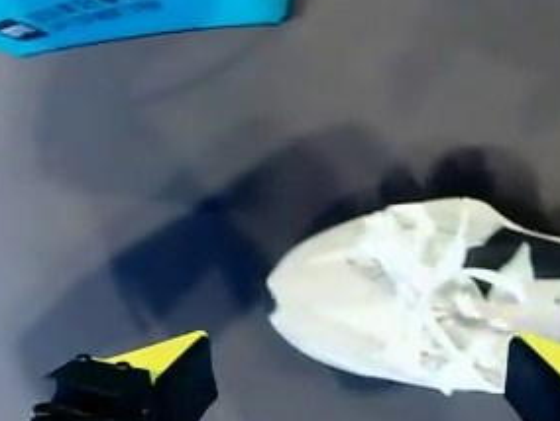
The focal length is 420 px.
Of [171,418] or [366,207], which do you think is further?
[366,207]

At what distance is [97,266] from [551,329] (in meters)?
0.363

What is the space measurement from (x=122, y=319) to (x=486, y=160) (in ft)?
1.086

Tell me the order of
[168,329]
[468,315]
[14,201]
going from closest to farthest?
[468,315] → [168,329] → [14,201]

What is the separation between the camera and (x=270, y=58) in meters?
0.295

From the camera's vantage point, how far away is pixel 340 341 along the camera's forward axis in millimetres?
220

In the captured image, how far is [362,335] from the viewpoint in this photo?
0.693ft

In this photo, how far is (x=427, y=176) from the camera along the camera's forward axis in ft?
0.849

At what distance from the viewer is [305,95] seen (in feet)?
0.939

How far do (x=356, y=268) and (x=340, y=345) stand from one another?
0.145ft

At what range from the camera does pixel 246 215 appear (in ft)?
1.005

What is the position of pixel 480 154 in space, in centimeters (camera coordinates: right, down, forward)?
(12.9, -3.6, 24.5)

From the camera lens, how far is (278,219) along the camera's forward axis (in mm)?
297

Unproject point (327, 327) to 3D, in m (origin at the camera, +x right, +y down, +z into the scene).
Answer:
(0.024, 0.065, 0.224)

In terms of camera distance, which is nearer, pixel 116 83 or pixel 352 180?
pixel 352 180

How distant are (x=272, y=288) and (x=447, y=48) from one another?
7.63 inches

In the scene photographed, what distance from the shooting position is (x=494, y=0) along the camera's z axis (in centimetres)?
23.4

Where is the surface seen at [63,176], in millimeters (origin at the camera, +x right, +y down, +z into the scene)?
(-221, -30, 381)

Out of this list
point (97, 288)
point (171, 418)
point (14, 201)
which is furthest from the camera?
point (14, 201)

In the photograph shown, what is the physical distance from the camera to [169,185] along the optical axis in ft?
1.084

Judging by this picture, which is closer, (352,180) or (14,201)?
(352,180)

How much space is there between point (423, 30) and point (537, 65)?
0.273ft

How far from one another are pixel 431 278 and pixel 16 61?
1.680 feet
